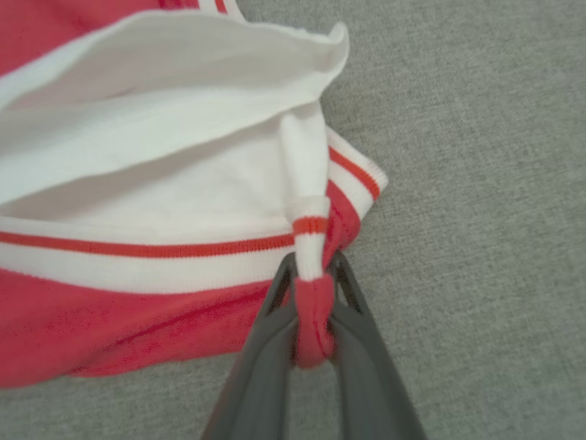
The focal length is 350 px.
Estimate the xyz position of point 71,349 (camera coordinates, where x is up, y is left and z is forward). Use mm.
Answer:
(-37, 64, 100)

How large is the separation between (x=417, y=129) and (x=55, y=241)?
0.404 ft

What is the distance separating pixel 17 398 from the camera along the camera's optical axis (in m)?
0.099

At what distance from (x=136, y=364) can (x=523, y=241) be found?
0.121 metres

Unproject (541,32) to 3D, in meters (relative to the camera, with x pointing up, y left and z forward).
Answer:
(0.072, -0.096, 0.135)

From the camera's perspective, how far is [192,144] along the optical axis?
113 millimetres

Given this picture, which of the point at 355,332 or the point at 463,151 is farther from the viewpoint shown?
the point at 463,151

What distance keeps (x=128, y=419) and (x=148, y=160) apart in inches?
2.99

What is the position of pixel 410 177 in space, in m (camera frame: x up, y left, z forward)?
(0.013, -0.038, 0.115)

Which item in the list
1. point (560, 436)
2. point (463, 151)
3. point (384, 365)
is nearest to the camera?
point (384, 365)

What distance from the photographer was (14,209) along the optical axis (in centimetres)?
11.1

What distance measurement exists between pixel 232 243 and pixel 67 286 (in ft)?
0.170

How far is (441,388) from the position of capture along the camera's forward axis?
0.311ft

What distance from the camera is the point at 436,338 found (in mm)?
99

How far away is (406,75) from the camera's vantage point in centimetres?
12.9

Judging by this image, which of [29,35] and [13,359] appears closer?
[13,359]

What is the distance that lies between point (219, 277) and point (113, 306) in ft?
0.107

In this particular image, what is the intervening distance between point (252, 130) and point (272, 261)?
0.141 ft

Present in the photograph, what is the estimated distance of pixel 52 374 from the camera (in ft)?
0.326

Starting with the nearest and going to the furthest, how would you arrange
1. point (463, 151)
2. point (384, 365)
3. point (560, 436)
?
1. point (384, 365)
2. point (560, 436)
3. point (463, 151)

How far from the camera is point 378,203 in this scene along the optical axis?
0.112 m

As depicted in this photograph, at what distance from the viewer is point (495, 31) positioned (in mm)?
135
